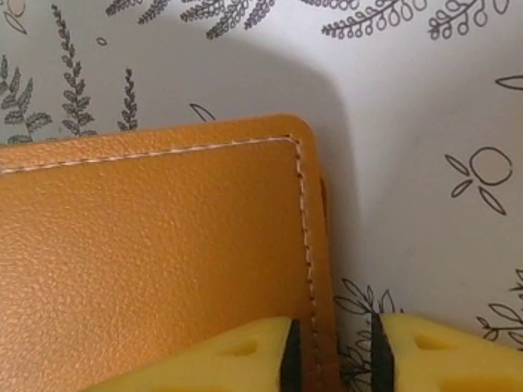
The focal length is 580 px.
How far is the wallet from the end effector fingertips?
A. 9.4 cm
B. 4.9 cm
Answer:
B.
